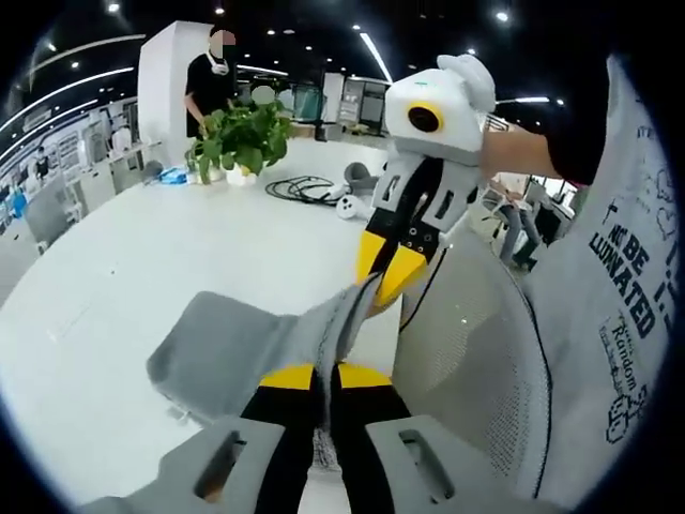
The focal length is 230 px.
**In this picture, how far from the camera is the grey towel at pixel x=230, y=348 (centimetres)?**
approx. 27.2 cm

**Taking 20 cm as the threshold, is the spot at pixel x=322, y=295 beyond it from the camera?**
yep

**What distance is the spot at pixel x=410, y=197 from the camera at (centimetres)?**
approx. 17.6 cm

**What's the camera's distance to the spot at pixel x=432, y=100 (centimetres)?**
approx. 10.7 cm

